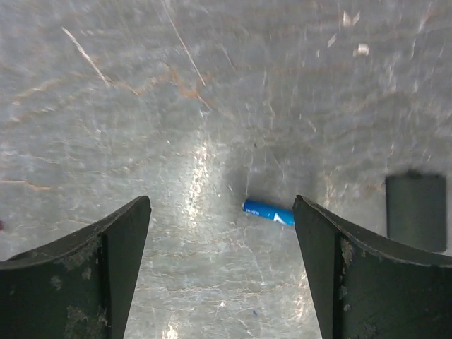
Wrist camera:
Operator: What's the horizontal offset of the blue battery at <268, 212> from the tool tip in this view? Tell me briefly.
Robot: For the blue battery at <268, 212>: 3.7 cm to the right.
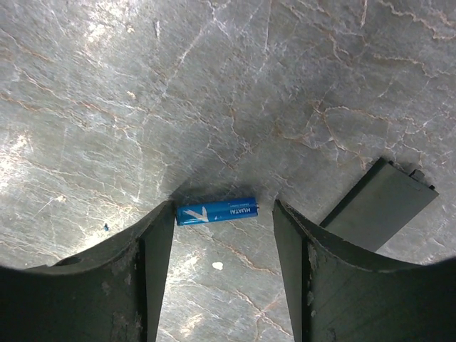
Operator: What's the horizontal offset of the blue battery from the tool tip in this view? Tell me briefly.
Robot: For the blue battery: 0.4 cm to the left.
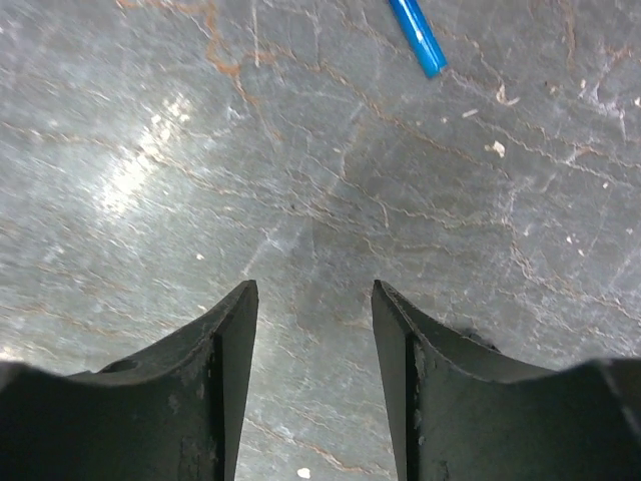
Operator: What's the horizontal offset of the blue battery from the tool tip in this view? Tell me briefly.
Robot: For the blue battery: 4.6 cm to the right.
